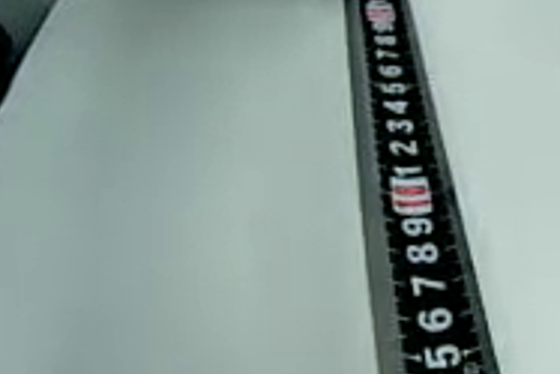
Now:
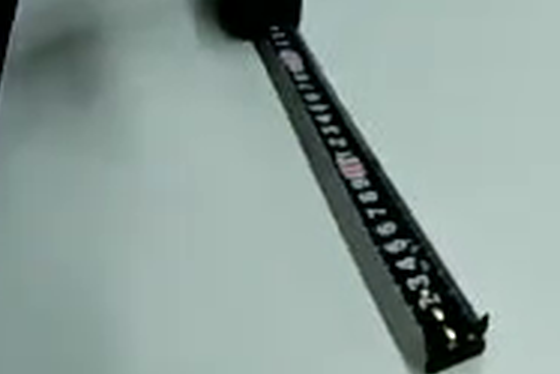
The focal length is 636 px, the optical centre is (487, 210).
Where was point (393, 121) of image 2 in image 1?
[505, 125]
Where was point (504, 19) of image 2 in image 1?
out of view
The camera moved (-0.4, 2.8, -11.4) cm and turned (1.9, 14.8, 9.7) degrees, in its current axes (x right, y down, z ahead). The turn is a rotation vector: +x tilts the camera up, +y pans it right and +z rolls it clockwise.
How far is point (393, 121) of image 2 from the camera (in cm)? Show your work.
In image 1: (505, 125)
Lens distortion: small
With the camera's turn undone = (505, 125) rotated by (-1.9, -14.8, -9.7) degrees = (326, 157)
Parallax in x = 326 - 393 = -67 px
Pixels from centre = 326 - 487 = -161 px
Depth = (focal length · move right - pixels from centre · move ahead) / parallax = (636 · (-0.4) - (-161) · (-11.4)) / (-67) = (-254.4 - 1835.4) / (-67) = -2089.8 / (-67) = 31.2 cm
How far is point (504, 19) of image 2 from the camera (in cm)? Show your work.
In image 1: out of view, so can't triangulate
Estimated depth ≈ 38.5 cm
